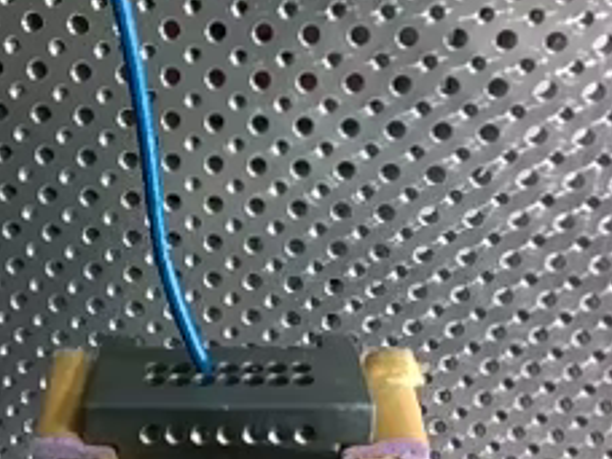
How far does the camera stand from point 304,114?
1.187 feet

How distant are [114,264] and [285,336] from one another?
0.09 m

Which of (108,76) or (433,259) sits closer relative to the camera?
(108,76)

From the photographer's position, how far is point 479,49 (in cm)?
35.1

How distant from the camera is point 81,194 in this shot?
0.38m

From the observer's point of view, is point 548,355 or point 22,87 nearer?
point 22,87

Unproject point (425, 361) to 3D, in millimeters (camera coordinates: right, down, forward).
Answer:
(60, 67, 415)

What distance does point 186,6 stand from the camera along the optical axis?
1.126ft

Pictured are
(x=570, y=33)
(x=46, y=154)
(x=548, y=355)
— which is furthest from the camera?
(x=548, y=355)

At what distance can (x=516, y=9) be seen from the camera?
345mm

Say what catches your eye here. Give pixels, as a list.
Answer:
- blue cable (146, 170)
- black connector (226, 414)

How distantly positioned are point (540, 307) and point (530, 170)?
0.07 m

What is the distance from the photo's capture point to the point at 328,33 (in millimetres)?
348

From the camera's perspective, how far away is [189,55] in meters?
0.35

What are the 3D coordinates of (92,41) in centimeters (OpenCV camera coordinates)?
(-9.3, -8.2, 34.8)

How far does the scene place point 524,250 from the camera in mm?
389

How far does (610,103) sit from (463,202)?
72 millimetres

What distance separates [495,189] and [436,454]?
155mm
